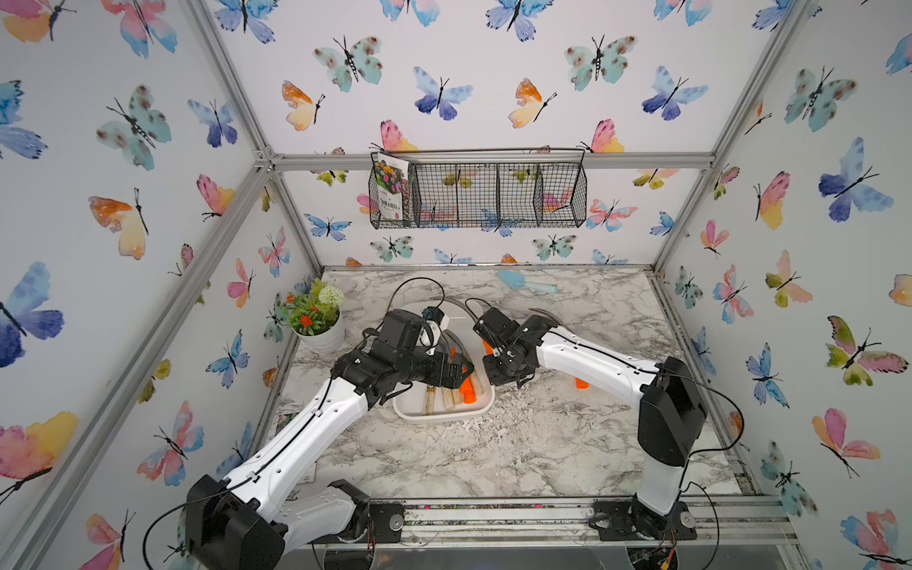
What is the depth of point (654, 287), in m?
1.210
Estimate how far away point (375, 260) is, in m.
1.256
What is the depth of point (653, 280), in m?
1.233
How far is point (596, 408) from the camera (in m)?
0.921
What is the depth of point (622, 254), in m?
1.242
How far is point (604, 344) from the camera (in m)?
1.039
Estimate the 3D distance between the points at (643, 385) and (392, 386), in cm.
37.1
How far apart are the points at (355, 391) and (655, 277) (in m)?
1.134
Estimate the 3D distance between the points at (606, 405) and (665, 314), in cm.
41.0
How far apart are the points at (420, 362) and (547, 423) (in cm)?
42.1
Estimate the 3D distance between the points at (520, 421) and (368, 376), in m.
0.499
